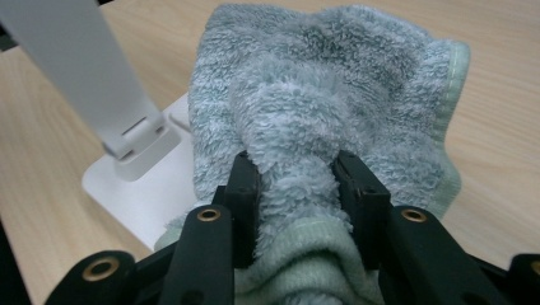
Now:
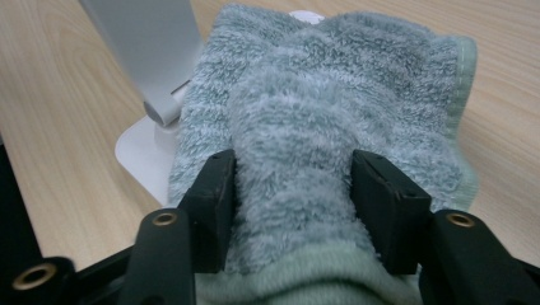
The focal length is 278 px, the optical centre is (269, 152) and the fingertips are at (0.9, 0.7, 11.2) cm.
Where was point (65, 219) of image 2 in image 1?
[41, 241]
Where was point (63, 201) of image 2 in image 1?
[39, 227]
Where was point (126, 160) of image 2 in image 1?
[92, 189]
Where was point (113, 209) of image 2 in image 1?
[82, 229]
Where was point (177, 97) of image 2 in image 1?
[128, 136]
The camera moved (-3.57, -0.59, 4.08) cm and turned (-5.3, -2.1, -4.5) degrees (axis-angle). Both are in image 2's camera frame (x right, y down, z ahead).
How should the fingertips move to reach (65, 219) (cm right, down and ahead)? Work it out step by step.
Same point in image 1: (41, 241)
Lens distortion: small
Without the rotation = (41, 241) rotated by (5.3, 2.1, 4.5) degrees = (57, 195)
Disparity in y = 195 - 219 = -24 px
Pixels from centre = 195 - 152 = 43 px
Depth = (focal length × move down - pixels from centre × move ahead) / disparity = (278 × (-0.59) - 43 × 4.08) / (-24) = (-164.02 - 175.44) / (-24) = -339.46 / (-24) = 14.1 cm
Right of the camera ≈ -10.5 cm
Down from the camera ≈ 3.4 cm
From the fingertips = (right, down, depth) - fingertips = (-10.5, 3.4, 14.1) - (0.9, 0.7, 11.2) = (-11.4, 2.7, 2.9) cm
If I closed now, would that point be between the fingertips? no
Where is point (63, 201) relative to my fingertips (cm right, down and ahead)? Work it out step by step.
Same point in image 1: (39, 227)
Lens distortion: small, but the parallax is too slight for a reliable depth
Estimated depth ≈ 14.7 cm
Right of the camera ≈ -11.1 cm
Down from the camera ≈ 2.6 cm
From the fingertips = (right, down, depth) - fingertips = (-11.1, 2.6, 14.7) - (0.9, 0.7, 11.2) = (-12.0, 1.9, 3.5) cm
If I closed now, would that point be between the fingertips? no
